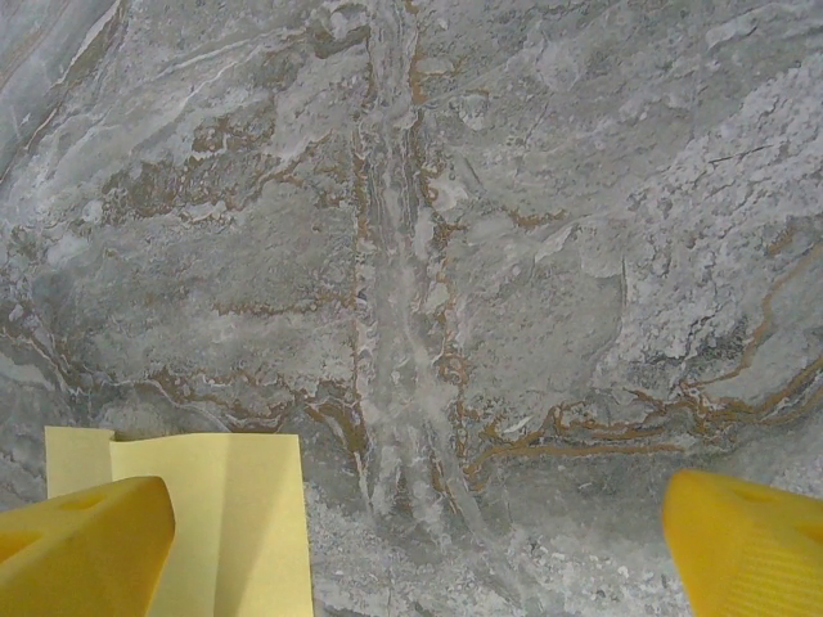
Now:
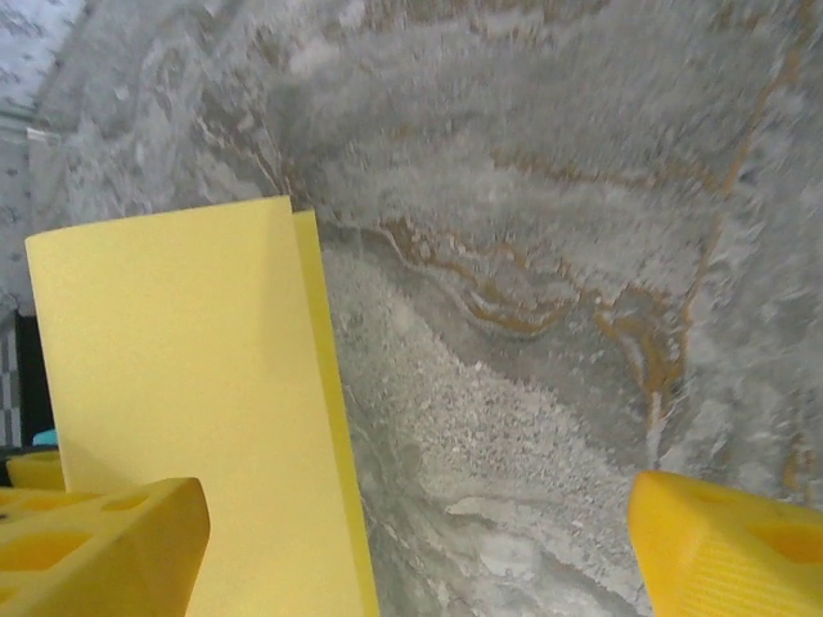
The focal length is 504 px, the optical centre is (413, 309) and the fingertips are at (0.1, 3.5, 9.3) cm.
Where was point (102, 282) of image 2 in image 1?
out of view
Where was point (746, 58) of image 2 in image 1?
[340, 223]
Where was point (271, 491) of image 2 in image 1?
out of view
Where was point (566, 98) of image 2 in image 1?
[252, 259]
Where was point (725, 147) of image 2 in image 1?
[345, 277]
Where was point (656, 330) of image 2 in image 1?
[343, 407]
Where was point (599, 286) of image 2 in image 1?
[304, 385]
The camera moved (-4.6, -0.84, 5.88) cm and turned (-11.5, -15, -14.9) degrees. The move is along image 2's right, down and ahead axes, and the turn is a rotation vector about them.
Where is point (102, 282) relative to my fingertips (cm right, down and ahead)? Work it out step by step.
In image 1: out of view, so can't triangulate
Depth by eye ≈ 15.9 cm
Right of the camera = (x - centre x) · depth / focal length = (102 - 413) · 15.9 / 504 = -9.8 cm
Down from the camera = (y - centre y) · depth / focal length = (282 - 309) · 15.9 / 504 = -0.9 cm
From the fingertips = (right, down, depth) - fingertips = (-9.8, -0.9, 15.9) - (0.1, 3.5, 9.3) = (-9.9, -4.4, 6.6) cm
Would the fingertips close on that exact spot? no
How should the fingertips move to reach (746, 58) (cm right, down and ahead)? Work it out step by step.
In image 1: (340, 223)
Lens distortion: small
With the camera's turn undone = (340, 223) rotated by (11.5, 15, 14.9) degrees = (511, 114)
Shift in x = 511 - 746 = -235 px
Pixels from centre = 511 - 413 = 98 px
Depth = (focal length · move right - pixels from centre · move ahead) / shift = (504 · (-4.6) - 98 · 5.88) / (-235) = (-2318.4 - 576.24) / (-235) = -2894.64 / (-235) = 12.3 cm
Right of the camera = (x - centre x) · depth / focal length = (746 - 413) · 12.3 / 504 = 8.1 cm
Down from the camera = (y - centre y) · depth / focal length = (58 - 309) · 12.3 / 504 = -6.1 cm
From the fingertips = (right, down, depth) - fingertips = (8.1, -6.1, 12.3) - (0.1, 3.5, 9.3) = (8.0, -9.6, 3.0) cm
Would the fingertips close on that exact spot? no
